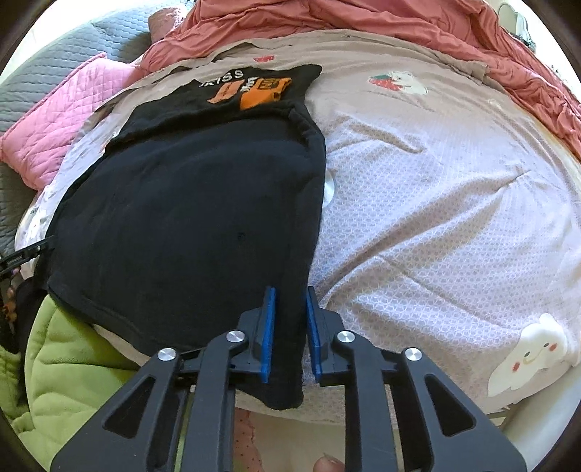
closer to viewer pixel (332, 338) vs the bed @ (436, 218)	Pixel (332, 338).
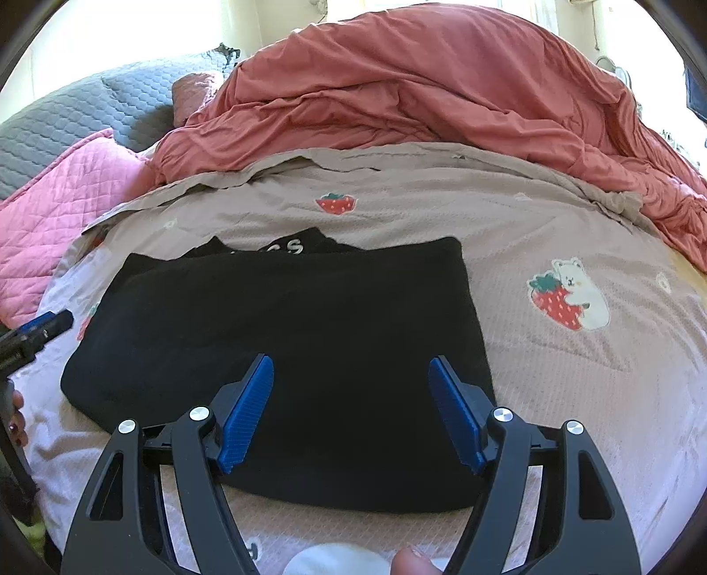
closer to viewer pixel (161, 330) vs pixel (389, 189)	Pixel (161, 330).
